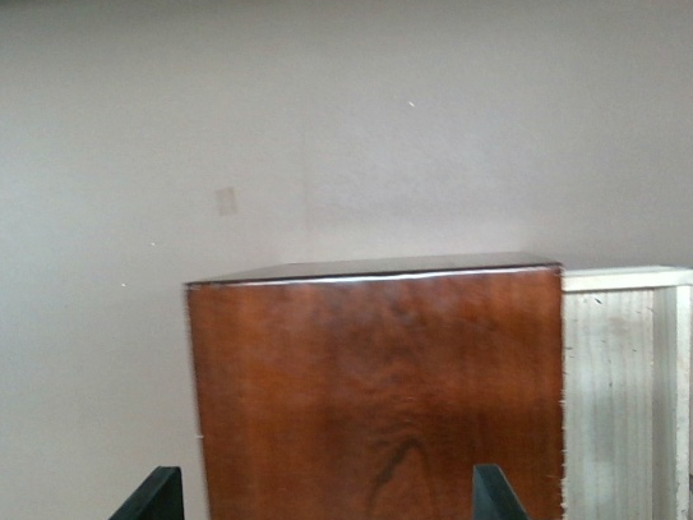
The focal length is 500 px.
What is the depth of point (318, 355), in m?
0.340
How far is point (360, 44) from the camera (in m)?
0.510
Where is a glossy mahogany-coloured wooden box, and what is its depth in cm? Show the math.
Pixel: (357, 381)
Opposite edges: (202, 439), (562, 421)
Size in the image = √((562 − 202)² + (439 − 421)²) = 360 px
True size ≈ 25.2 cm
Depth = focal length × true size / size in the image = 500 × 25.2 / 360 = 35.0 cm
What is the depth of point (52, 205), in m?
0.596
